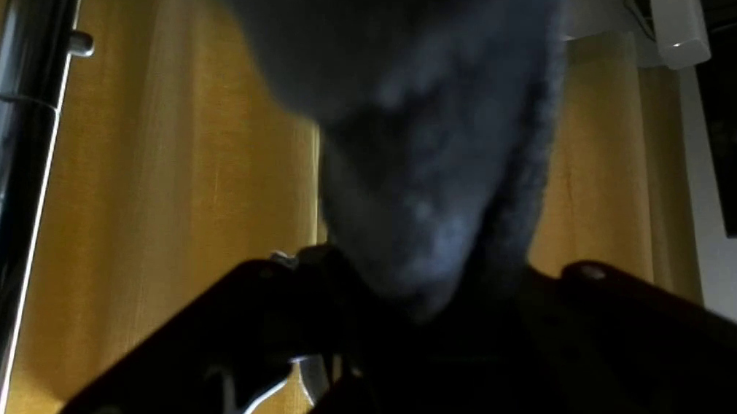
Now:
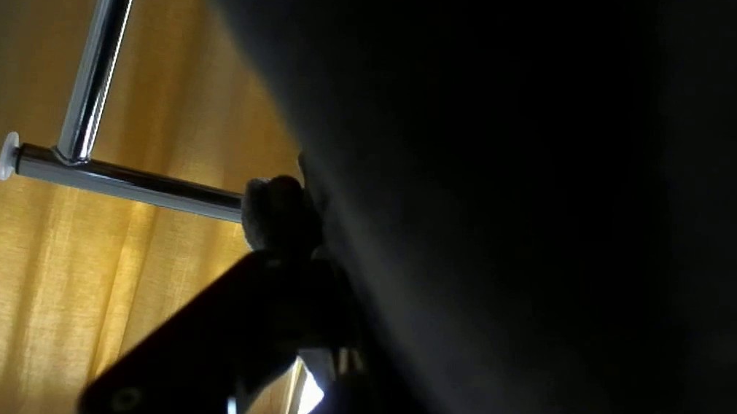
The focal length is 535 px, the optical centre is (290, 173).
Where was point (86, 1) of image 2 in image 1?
out of view
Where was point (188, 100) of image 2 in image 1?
[117, 260]
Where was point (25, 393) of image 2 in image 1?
out of view
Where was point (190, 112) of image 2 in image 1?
[122, 275]
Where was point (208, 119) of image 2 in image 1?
[147, 279]
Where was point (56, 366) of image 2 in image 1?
out of view
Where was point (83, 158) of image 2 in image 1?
out of view
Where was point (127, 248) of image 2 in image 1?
out of view
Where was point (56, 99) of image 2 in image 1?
out of view
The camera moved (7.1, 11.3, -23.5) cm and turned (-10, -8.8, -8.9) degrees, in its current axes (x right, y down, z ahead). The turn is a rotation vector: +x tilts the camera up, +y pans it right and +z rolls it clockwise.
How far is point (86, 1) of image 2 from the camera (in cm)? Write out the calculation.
In image 1: out of view, so can't triangulate
Estimated depth ≈ 118.6 cm
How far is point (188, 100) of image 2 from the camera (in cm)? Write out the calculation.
In image 1: (117, 260)
Lens distortion: small
Corrected for the turn = (117, 260) rotated by (10, 8.8, 8.9) degrees = (201, 144)
Disparity in y = 144 - 100 = 44 px
Pixels from centre = 144 - 173 = -29 px
Depth = (focal length · move down - pixels from centre · move ahead) / disparity = (535 · 11.3 - (-29) · (-23.5)) / 44 = (6045.5 - 681.5) / 44 = 5364 / 44 = 121.9 cm
